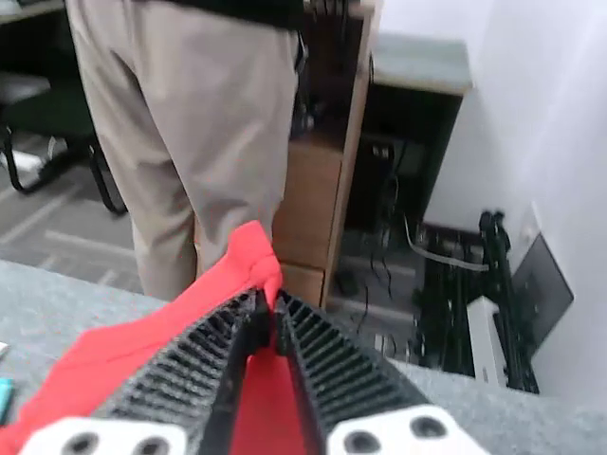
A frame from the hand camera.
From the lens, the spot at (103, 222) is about 139.6 centimetres away.
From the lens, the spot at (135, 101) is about 58.5 centimetres away.
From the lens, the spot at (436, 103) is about 109.8 centimetres away.
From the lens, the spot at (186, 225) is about 73.1 centimetres away.
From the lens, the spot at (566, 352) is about 86.4 centimetres away.
